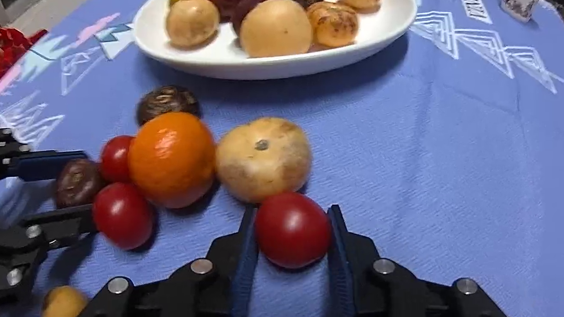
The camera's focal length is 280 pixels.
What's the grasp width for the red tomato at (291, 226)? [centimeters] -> About 2.9 centimeters.
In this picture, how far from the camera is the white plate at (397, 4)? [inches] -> About 8.4 inches.
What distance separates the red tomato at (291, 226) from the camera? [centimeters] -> About 10.0 centimeters.
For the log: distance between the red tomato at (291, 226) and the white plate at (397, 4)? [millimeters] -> About 216 millimeters.
